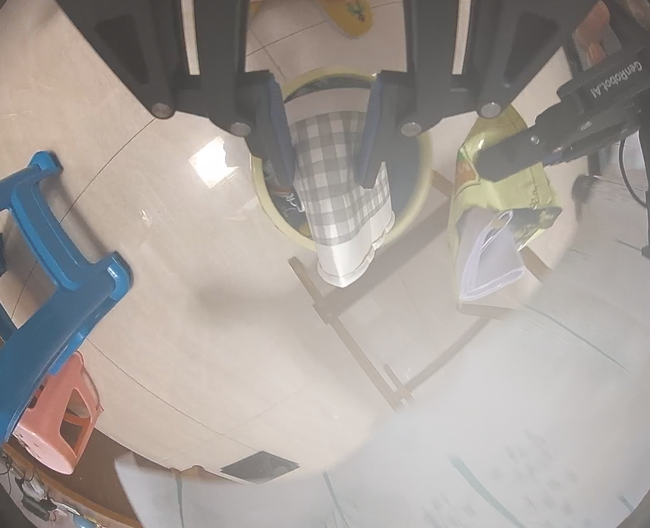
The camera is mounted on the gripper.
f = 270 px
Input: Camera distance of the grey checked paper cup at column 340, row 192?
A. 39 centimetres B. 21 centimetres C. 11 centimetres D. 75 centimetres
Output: C.
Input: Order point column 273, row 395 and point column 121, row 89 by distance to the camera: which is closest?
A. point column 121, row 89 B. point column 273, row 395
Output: A.
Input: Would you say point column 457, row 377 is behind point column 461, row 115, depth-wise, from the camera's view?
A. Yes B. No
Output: B.
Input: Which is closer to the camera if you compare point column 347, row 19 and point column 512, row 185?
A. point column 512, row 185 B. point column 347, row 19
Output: A.
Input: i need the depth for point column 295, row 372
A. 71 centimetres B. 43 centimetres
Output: A.
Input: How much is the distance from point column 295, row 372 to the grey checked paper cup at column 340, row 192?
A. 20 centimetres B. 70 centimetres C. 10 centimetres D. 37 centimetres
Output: B.
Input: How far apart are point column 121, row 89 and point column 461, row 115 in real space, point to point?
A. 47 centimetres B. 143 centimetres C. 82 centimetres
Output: C.
